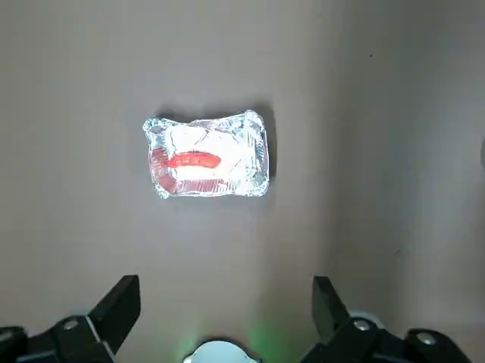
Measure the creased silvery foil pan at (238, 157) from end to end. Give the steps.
Actual span ≈ 22.4 cm
Edge pixels: (148, 161), (268, 152)
Apparent span = √((268 − 148)² + (161 − 152)²) = 120 px
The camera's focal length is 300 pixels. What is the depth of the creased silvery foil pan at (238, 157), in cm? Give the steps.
Distance = focal length × actual span / apparent span = 300 × 22.4 / 120 = 56.0 cm
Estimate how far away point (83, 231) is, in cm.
66.1
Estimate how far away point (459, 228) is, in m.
0.595
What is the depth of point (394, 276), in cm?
63.8
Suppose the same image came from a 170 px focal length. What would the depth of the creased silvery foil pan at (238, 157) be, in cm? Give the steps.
Distance = focal length × actual span / apparent span = 170 × 22.4 / 120 = 31.7 cm
